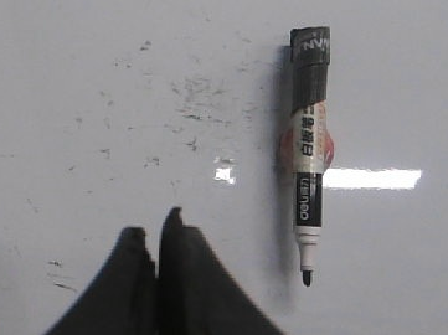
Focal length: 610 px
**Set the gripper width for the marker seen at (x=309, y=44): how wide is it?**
1.6 cm

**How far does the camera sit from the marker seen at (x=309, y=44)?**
32.8 cm

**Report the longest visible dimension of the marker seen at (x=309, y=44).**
13.6 cm

